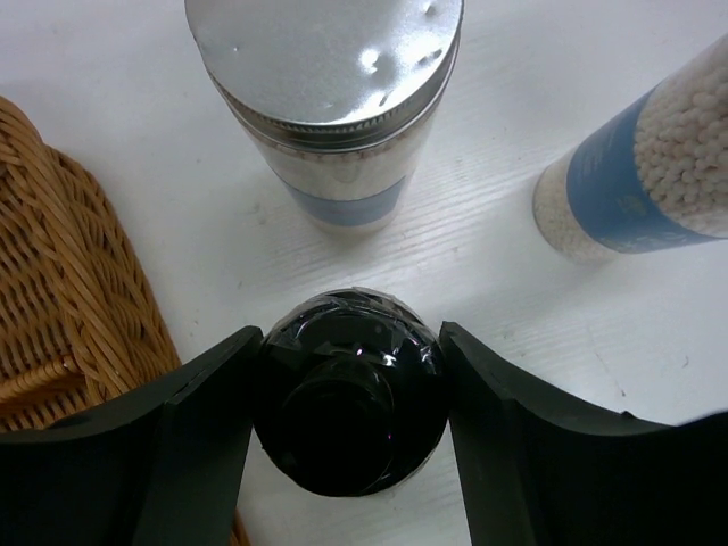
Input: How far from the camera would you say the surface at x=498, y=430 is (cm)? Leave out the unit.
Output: 8.5
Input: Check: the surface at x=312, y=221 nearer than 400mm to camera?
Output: Yes
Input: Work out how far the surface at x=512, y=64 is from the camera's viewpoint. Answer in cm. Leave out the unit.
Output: 24.2
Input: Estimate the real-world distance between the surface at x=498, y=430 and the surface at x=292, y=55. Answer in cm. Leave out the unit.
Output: 8.4
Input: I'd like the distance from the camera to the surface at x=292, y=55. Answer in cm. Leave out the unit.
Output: 8.9
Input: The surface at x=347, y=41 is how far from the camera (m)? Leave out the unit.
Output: 0.089
